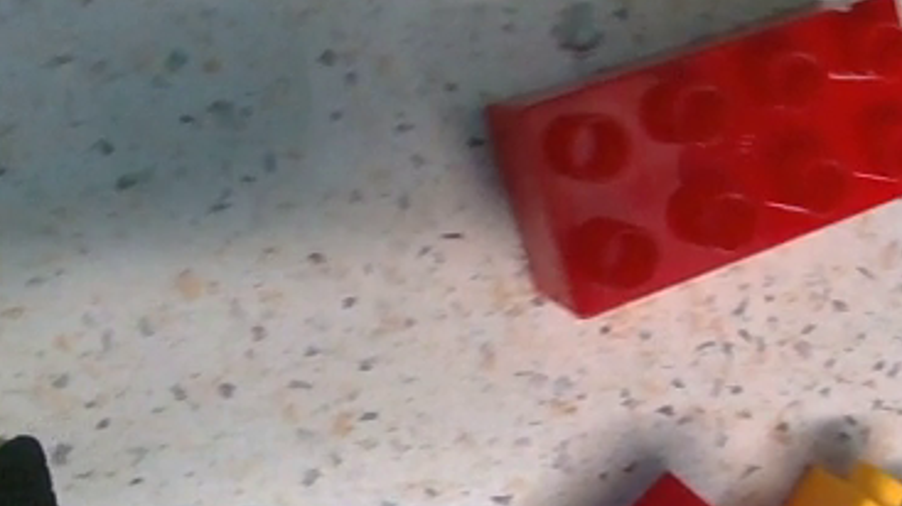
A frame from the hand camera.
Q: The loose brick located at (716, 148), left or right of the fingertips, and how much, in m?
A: 0.034 to the right
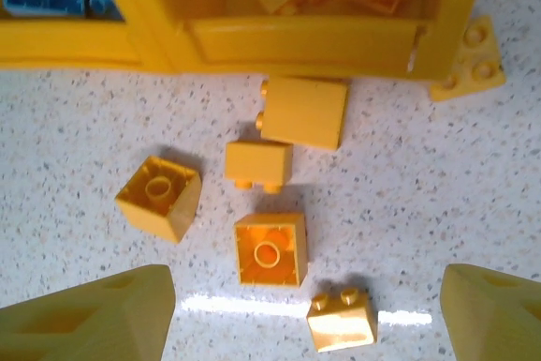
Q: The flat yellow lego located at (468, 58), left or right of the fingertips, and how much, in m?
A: 0.072 to the right
